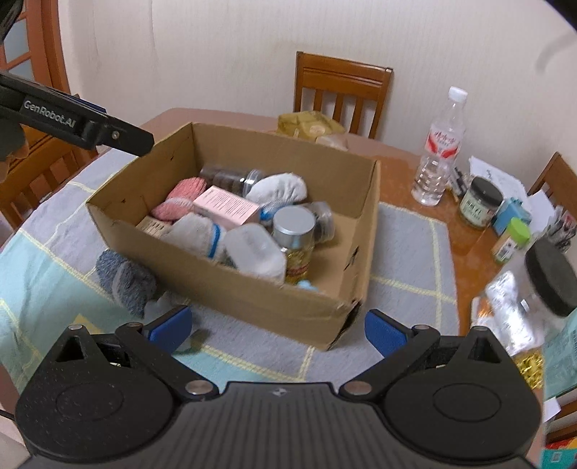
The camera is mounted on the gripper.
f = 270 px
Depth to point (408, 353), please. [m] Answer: 0.071 m
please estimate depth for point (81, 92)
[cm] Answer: 132.3 cm
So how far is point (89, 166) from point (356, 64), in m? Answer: 0.984 m
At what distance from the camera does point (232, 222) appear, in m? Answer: 0.314 m
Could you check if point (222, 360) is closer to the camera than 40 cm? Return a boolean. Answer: true
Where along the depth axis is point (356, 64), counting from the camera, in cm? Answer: 85.1 cm
